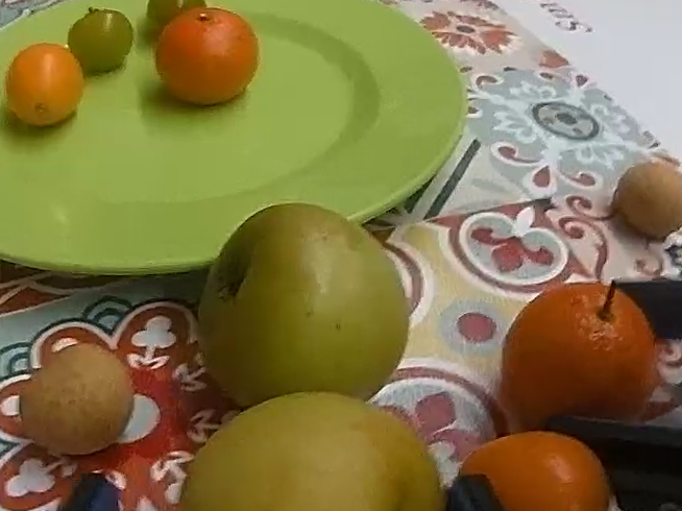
Carrying the small brown fruit at pixel x=77, y=402 to the green plate at pixel x=349, y=114 means a horizontal move to the right in the frame.
To be horizontally centred in the photo, the orange at pixel x=546, y=481 would need to move left.
Sliding the green plate at pixel x=349, y=114 over to the orange at pixel x=546, y=481 would move it in the image in this vertical direction: down.
Distance to the camera of the green plate at pixel x=349, y=114, compared with the small brown fruit at pixel x=77, y=402: farther.
The orange at pixel x=546, y=481 is the target; the vertical direction the small brown fruit at pixel x=77, y=402 needs to travel in the image is down.
the orange at pixel x=546, y=481 is the destination; in depth from the camera, the green plate at pixel x=349, y=114 goes closer
